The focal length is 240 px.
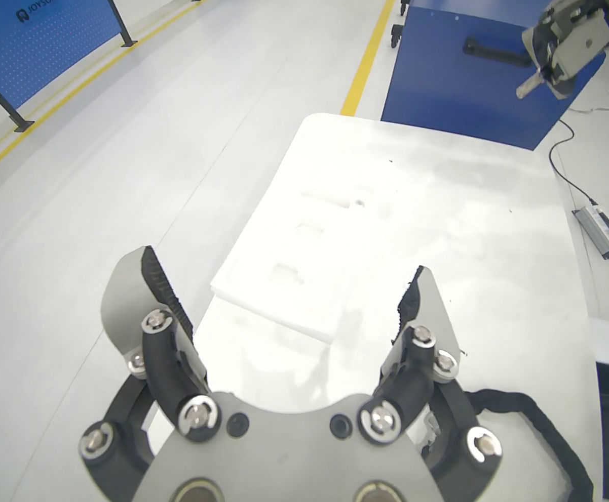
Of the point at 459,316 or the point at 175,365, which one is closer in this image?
the point at 175,365

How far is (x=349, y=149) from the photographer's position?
57.6 cm

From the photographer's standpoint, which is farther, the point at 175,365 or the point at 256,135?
the point at 256,135

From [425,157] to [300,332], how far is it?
482 mm

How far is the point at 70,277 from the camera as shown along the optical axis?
1.05 meters

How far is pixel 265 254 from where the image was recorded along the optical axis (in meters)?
0.39

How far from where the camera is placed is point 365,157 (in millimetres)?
562

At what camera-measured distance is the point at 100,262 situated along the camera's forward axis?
1.09 meters

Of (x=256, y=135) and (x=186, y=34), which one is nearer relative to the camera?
(x=256, y=135)

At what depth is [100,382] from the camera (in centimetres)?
83.0

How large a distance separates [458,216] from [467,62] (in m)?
0.36

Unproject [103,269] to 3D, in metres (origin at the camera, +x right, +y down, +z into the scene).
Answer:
(-0.961, 0.087, 1.073)

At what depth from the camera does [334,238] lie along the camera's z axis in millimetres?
412

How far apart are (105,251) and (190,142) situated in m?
0.84

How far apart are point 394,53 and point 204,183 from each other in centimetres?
200.2

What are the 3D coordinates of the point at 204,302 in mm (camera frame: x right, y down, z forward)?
(-422, 220, 999)

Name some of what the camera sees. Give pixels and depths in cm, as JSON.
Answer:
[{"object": "blue cabinet", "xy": [467, 59], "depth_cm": 51.9}, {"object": "tray", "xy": [264, 288], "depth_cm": 36.1}]

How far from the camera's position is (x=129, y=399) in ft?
0.24
